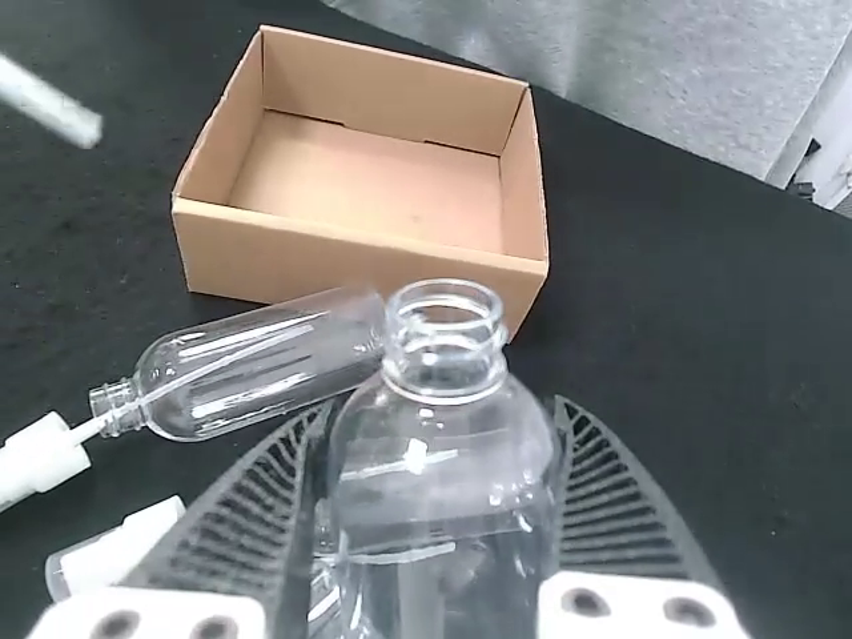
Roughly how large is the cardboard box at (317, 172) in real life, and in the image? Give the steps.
Real size ≈ 15.3 cm
Opposite edges: (191, 152), (543, 208)
Size in pixels = sqrt((543 - 191)^2 + (208 - 152)^2) = 356 px
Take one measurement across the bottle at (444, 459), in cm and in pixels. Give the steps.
Real size ≈ 4.2 cm
Opposite edges: (329, 459), (558, 459)
Size in pixels = 558 - 329 = 229 px
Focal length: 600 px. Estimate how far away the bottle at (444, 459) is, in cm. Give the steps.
Depth = focal length * real size / size in pixels = 600 * 4.2 / 229 = 11.0 cm
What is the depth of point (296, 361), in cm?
23.1
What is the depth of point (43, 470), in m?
0.201
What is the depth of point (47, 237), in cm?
27.4
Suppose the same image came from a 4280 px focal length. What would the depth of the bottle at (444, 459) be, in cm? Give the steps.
Depth = focal length * real size / size in pixels = 4280 * 4.2 / 229 = 78.5 cm
